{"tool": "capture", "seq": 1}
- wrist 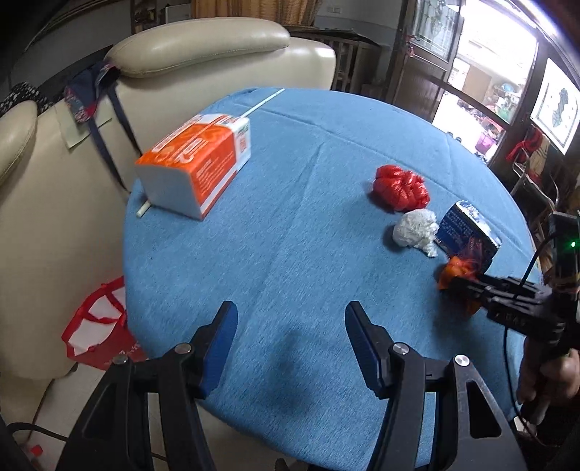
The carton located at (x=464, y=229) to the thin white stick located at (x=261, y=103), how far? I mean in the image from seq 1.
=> Approx. 49.3 centimetres
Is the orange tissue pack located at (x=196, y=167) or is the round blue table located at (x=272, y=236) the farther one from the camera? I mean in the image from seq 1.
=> The round blue table
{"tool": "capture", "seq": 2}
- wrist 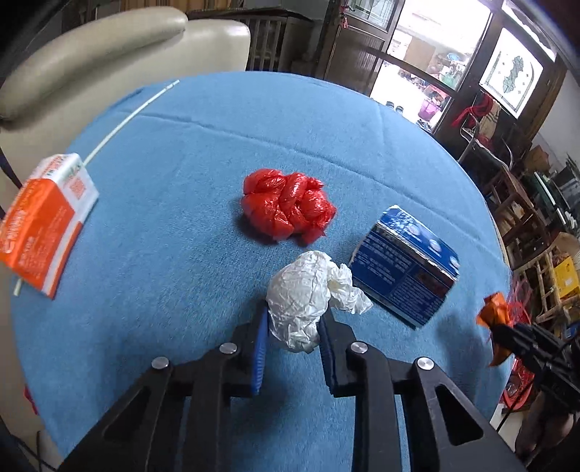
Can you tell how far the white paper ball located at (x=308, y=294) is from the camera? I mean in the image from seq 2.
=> Approx. 10.2 centimetres
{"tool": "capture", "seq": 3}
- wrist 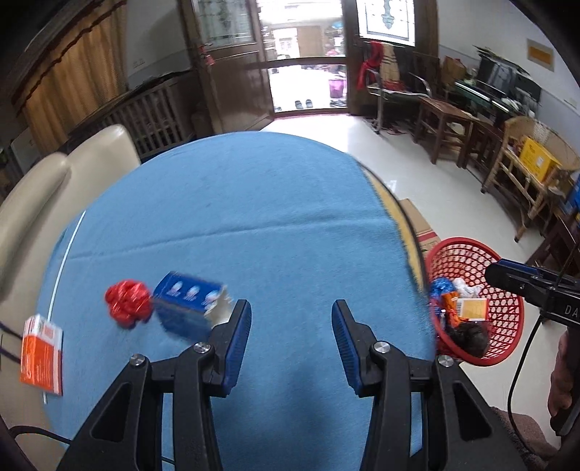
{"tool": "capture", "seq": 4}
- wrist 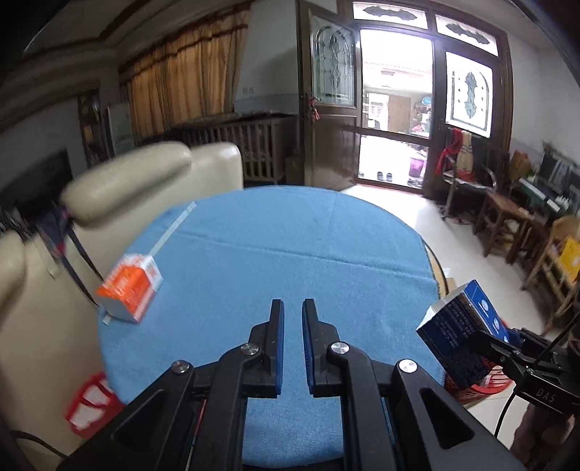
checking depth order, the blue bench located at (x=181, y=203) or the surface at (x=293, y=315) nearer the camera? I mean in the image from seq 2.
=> The surface at (x=293, y=315)
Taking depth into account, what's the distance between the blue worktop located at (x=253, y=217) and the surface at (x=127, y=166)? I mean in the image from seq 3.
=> Approx. 78.3 centimetres
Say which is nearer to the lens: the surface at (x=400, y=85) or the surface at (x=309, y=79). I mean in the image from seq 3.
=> The surface at (x=400, y=85)
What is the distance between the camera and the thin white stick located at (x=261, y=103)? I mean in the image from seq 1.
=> Approx. 45.2 centimetres
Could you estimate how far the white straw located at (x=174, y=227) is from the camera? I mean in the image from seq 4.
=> Approx. 63.3 centimetres
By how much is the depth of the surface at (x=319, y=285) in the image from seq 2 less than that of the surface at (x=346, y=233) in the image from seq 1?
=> 13.3 centimetres
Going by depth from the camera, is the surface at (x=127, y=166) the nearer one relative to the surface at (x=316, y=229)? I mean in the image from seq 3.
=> No
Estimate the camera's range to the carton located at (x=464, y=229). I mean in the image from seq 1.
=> Approx. 20.8 centimetres
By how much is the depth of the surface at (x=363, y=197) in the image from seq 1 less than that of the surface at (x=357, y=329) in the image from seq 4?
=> 5.9 centimetres
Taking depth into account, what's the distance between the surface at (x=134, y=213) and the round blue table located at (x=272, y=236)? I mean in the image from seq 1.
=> Approx. 18.6 centimetres
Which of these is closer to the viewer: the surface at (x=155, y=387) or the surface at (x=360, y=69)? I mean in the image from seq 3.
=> The surface at (x=155, y=387)
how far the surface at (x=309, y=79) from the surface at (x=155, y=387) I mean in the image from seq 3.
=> Approx. 321.5 centimetres
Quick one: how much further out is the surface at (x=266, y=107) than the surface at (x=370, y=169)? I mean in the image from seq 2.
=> Approx. 5.2 centimetres
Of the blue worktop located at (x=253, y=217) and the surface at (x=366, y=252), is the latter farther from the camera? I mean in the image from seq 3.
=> No
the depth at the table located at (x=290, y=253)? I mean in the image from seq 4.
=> Approx. 50.8 centimetres
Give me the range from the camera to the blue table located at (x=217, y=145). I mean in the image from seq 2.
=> Approx. 25.5 centimetres
